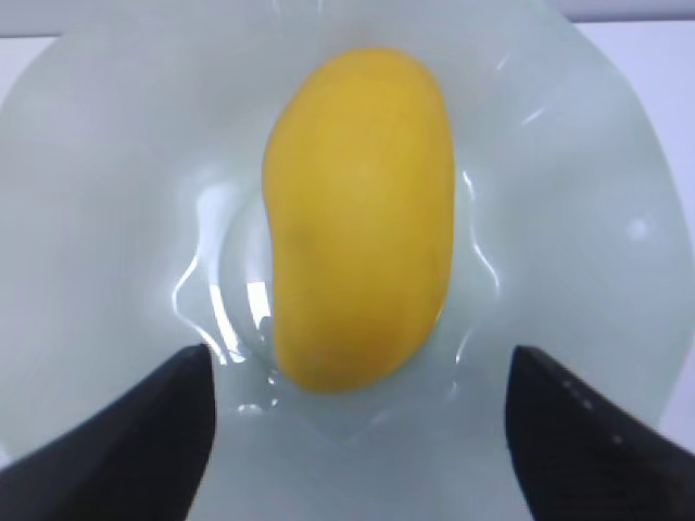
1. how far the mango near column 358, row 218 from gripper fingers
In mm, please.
That's about 53 millimetres.
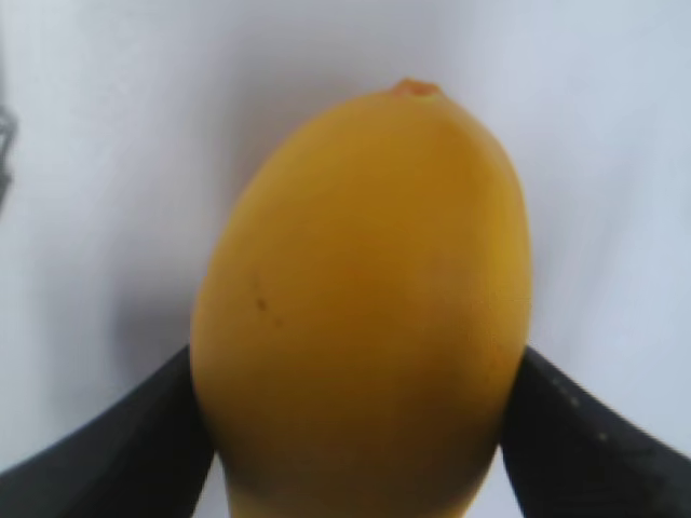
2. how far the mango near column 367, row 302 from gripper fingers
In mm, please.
That's about 47 millimetres.
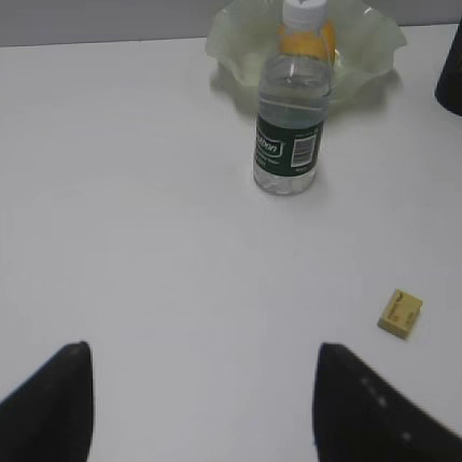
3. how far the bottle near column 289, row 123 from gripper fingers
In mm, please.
That's about 348 millimetres.
